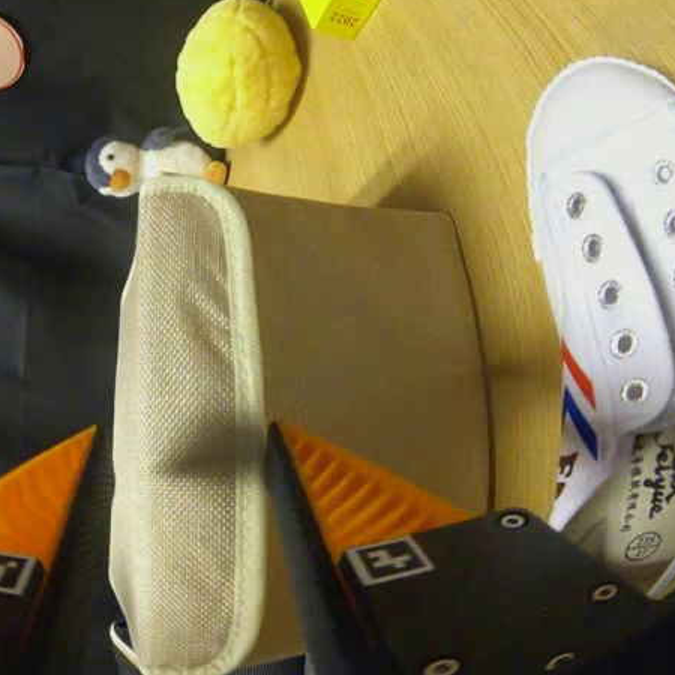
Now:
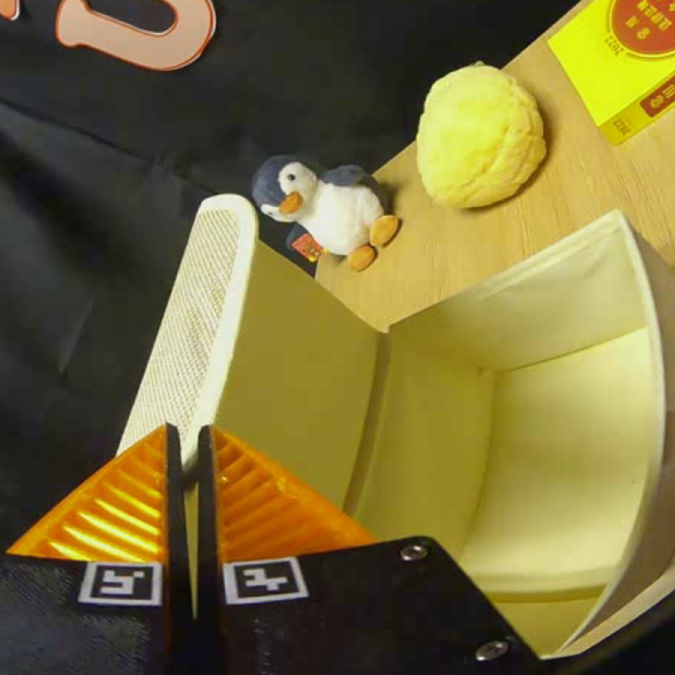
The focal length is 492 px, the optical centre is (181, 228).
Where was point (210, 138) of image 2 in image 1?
[85, 126]
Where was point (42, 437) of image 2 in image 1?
[31, 438]
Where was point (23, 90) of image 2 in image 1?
out of view
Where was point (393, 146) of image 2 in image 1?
hidden
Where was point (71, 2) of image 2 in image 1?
out of view
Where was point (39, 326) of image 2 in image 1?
out of view
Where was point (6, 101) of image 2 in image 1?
out of view
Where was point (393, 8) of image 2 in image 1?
out of view
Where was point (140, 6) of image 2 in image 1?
out of view
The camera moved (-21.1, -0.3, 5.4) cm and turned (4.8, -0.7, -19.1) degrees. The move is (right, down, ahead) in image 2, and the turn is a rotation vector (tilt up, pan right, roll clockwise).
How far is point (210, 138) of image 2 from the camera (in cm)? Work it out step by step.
Match in image 1: (85, 126)
Lens distortion: too large to triangulate
Depth by eye ≈ 101.7 cm
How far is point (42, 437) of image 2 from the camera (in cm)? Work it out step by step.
Match in image 1: (31, 438)
Lens distortion: too large to triangulate
Depth by eye ≈ 85.7 cm
